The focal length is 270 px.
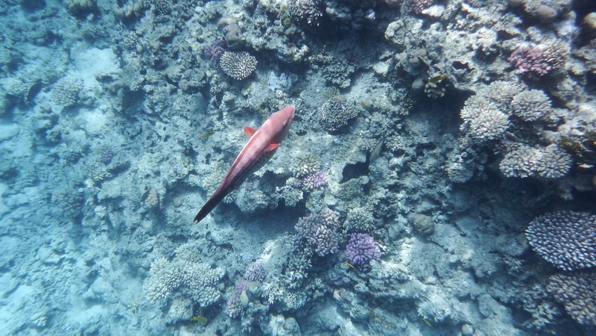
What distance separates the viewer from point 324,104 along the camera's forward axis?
238 inches

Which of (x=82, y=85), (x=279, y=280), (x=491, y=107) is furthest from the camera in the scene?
(x=82, y=85)

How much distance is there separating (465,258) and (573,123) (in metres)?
2.71

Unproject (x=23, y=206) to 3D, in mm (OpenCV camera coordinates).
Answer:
(-12858, 1797, 12555)

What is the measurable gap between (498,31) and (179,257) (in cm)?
899

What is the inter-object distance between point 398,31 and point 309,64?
1.99 meters

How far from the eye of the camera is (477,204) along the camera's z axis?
15.8 ft

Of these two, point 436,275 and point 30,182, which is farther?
point 30,182

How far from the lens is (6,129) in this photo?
1254cm

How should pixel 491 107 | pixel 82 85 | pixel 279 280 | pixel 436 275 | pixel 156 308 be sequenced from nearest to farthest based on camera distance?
pixel 491 107, pixel 436 275, pixel 279 280, pixel 156 308, pixel 82 85

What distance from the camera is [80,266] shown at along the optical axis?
12.0 metres

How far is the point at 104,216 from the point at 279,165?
329 inches

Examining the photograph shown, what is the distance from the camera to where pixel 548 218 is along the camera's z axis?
4.00 metres

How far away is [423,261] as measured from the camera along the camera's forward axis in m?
5.38

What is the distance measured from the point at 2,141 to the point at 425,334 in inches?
723

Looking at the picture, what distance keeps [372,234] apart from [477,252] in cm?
186

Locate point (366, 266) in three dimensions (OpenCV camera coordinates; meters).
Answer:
(1.44, 2.06, 5.59)

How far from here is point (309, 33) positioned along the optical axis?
6102mm

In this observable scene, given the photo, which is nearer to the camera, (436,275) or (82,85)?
(436,275)

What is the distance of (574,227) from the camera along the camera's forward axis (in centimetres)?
380

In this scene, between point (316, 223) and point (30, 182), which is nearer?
point (316, 223)

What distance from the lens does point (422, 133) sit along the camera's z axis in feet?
17.3

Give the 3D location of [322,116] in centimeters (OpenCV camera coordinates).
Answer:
(56, -114, 597)
